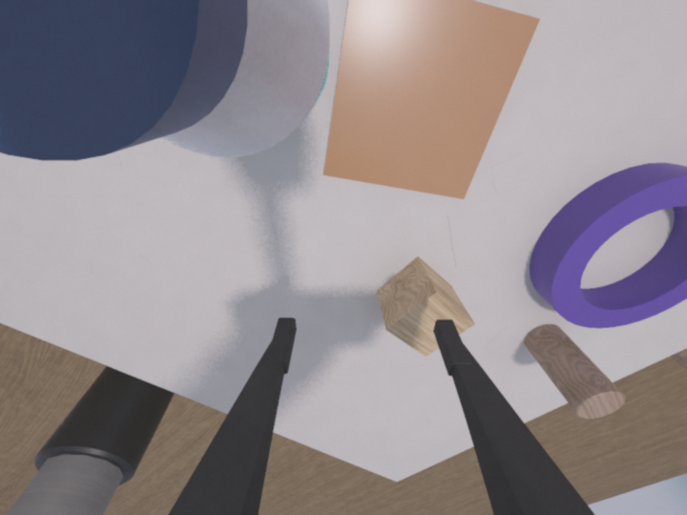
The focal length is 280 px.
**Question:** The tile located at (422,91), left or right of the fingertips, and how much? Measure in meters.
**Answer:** Right: 0.028 m

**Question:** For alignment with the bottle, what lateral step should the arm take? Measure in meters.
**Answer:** Left: 0.024 m

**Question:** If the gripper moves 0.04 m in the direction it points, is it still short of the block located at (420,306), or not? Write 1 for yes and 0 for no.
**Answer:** 0

